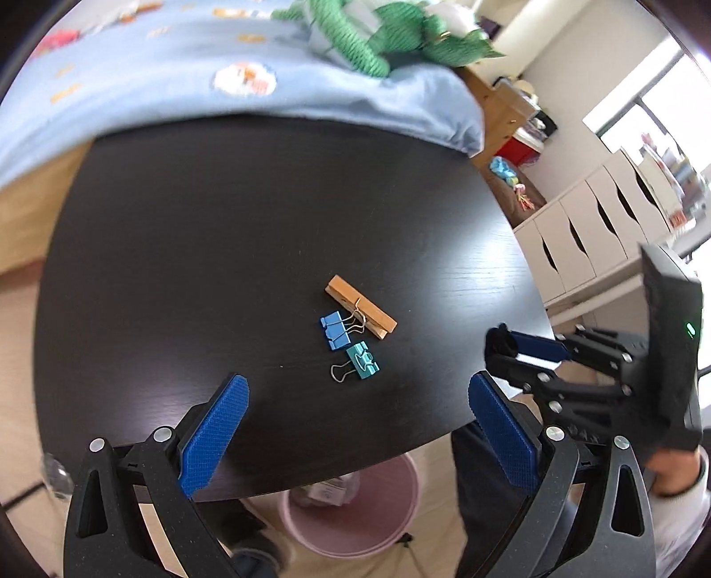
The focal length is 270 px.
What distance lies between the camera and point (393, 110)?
32.4cm

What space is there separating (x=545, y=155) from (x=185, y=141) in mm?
1795

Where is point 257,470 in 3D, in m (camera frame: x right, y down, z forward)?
(-0.067, 0.112, 0.147)

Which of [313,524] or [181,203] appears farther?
[313,524]

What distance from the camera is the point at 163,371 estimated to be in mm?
146

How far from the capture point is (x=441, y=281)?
26.7 centimetres

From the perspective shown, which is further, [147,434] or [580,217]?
[580,217]

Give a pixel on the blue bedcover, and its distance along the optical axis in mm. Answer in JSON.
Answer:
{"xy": [243, 80], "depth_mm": 233}

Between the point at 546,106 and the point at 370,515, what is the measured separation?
2.036 metres

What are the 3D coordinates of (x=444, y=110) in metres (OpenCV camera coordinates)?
(0.144, -0.324, 0.364)

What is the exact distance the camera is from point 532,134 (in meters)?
1.090

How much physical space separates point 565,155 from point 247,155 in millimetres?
1722

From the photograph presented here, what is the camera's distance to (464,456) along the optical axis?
384mm

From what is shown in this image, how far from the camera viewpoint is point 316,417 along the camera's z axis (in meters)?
0.176

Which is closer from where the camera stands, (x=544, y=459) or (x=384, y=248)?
(x=544, y=459)

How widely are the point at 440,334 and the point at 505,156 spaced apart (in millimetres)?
1552

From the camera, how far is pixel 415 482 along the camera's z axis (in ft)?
1.138

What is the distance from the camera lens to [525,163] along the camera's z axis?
1321 mm
